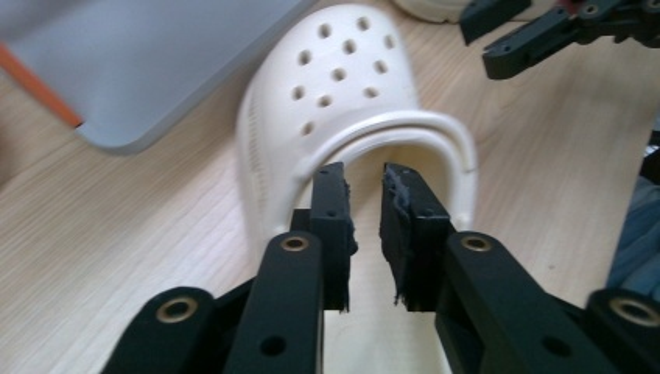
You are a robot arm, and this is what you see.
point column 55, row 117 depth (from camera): 21 centimetres.
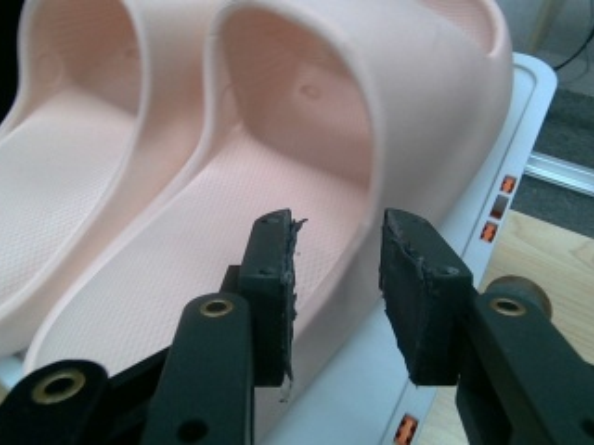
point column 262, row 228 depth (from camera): 9 centimetres.
